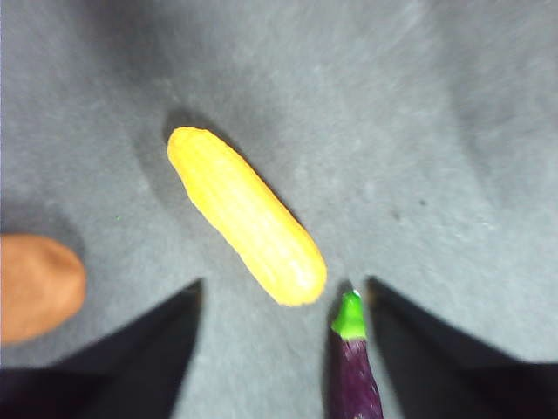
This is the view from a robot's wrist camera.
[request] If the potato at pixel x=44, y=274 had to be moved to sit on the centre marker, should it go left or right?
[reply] right
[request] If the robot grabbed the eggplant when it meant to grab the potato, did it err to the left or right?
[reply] right
